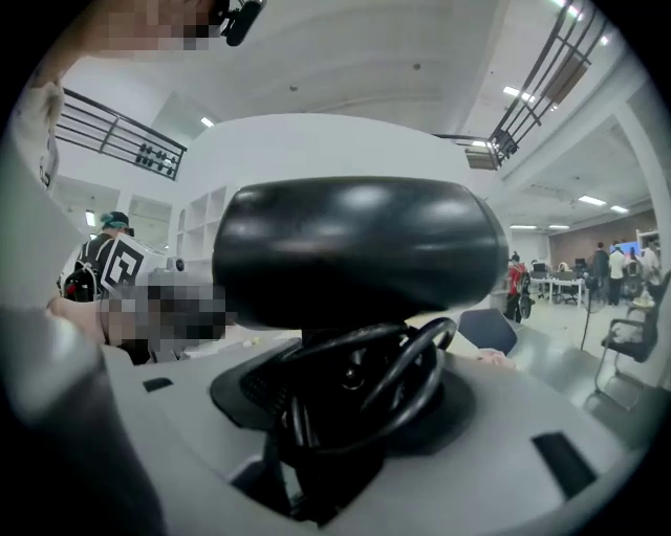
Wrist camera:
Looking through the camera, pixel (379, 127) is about 100.6 centimetres away.
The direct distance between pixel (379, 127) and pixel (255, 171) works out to 118.2 centimetres.
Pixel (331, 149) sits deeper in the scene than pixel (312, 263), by 102.5 centimetres.
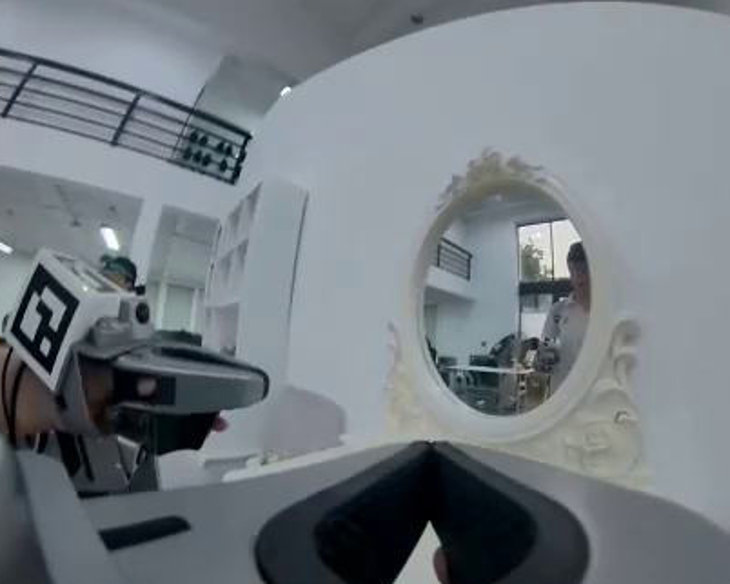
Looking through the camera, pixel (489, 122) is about 65.0 centimetres away.
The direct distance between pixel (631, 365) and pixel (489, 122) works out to 70.0 centimetres.
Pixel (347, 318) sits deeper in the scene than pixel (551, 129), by 46.0 centimetres.
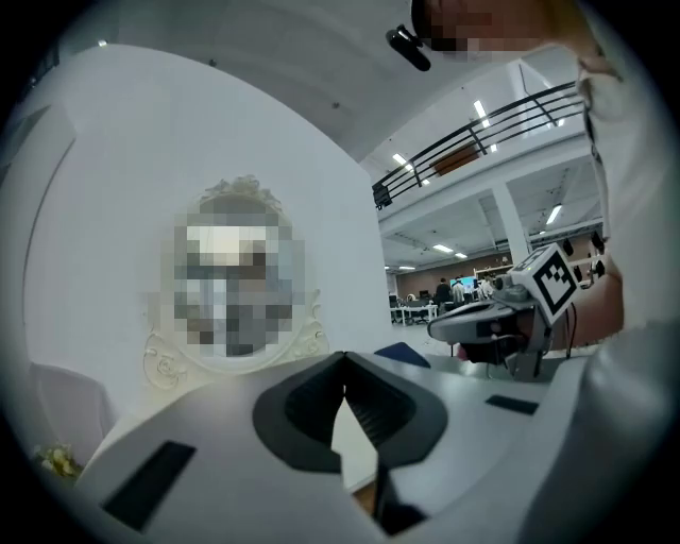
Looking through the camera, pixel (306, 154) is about 73.6 centimetres away.
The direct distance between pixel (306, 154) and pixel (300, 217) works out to 40.8 centimetres.
